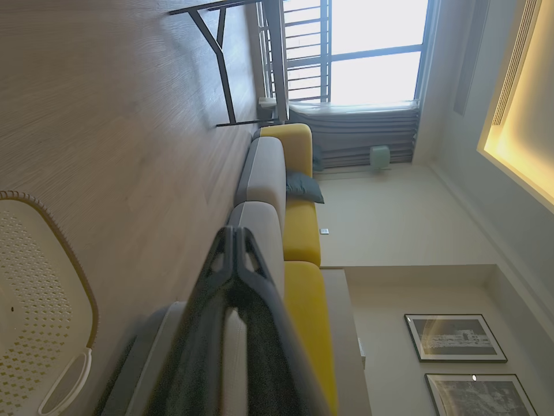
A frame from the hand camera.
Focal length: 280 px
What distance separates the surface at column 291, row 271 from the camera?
86.4 in
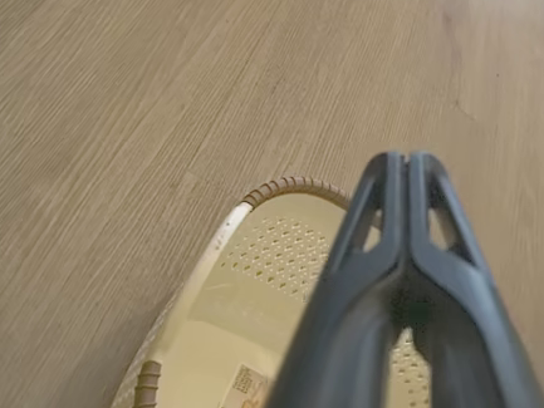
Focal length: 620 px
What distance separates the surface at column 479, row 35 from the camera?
37.5 in
